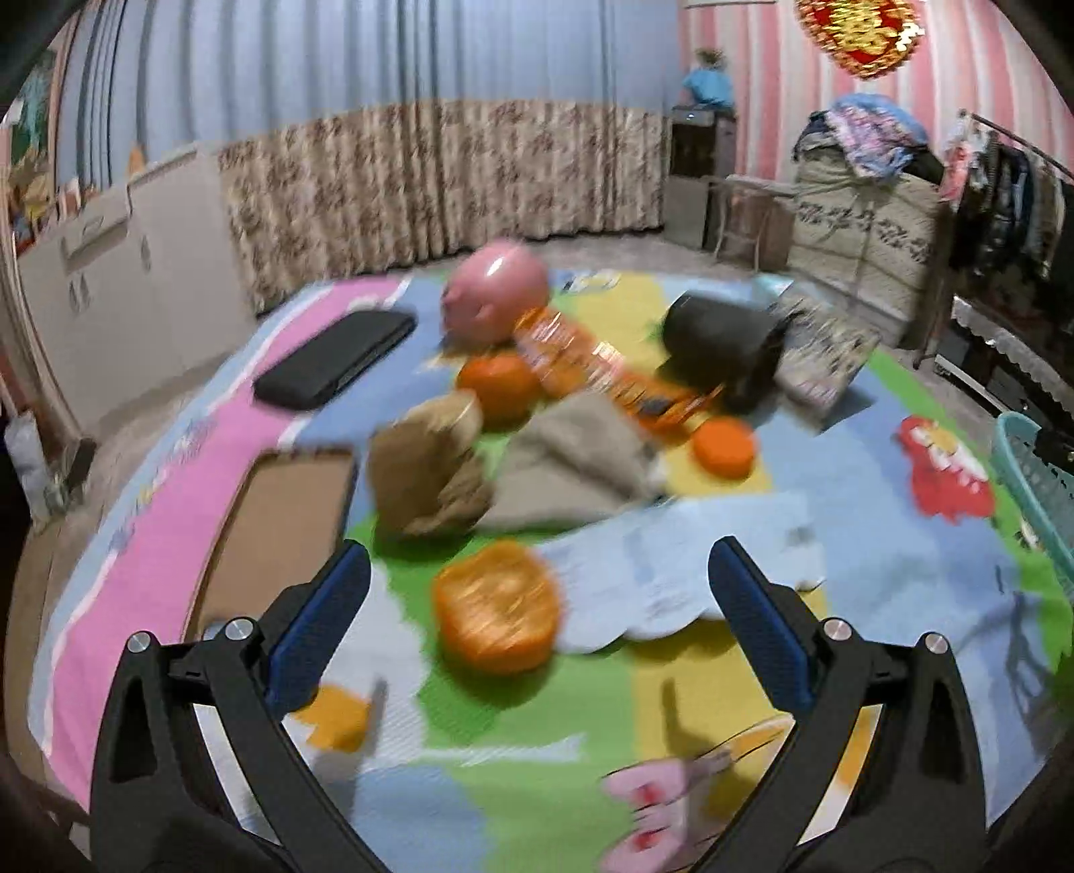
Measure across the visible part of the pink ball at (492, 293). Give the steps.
Real size: about 9.9 cm
Edges: (447, 338), (535, 253)
Size in pixels = sqrt((535 - 447)^2 + (338 - 253)^2) = 122 px
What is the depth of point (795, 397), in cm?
25.3
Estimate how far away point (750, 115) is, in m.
1.90
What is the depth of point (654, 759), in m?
0.10
